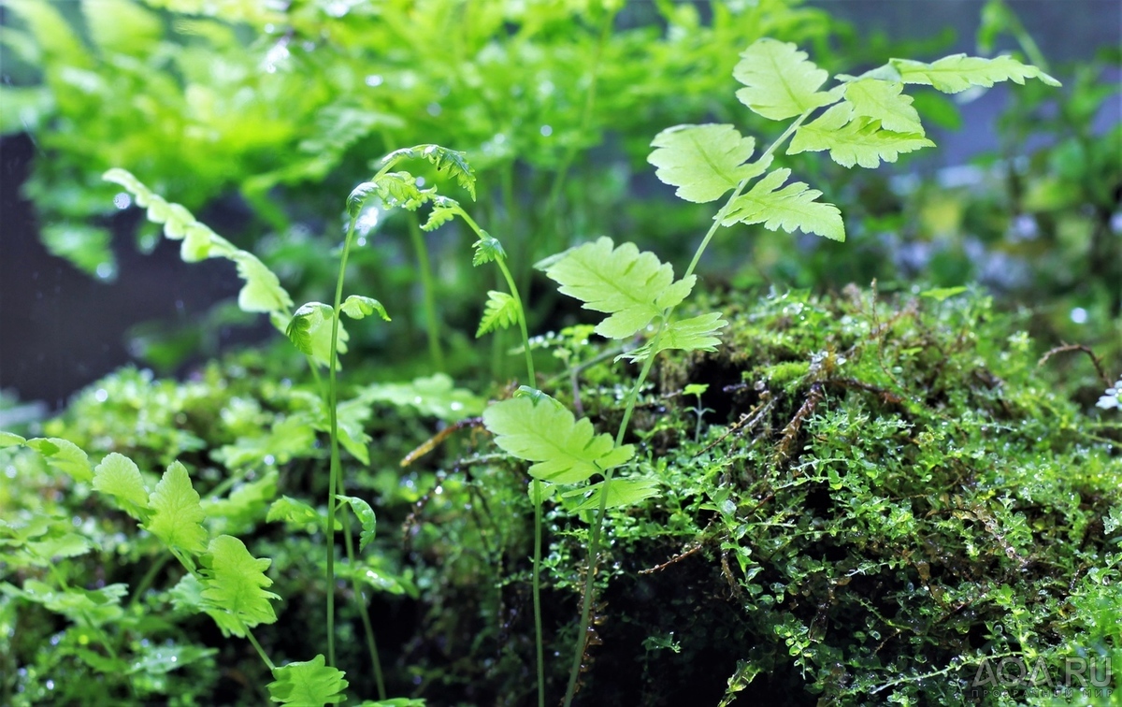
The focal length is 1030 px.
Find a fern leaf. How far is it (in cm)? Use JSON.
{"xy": [969, 72], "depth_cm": 15.7}
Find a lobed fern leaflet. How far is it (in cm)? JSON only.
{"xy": [618, 284], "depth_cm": 15.1}
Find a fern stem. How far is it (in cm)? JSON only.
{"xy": [333, 438], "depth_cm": 17.1}
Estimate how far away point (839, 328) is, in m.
0.210
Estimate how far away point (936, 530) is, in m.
0.175
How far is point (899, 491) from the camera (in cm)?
18.0
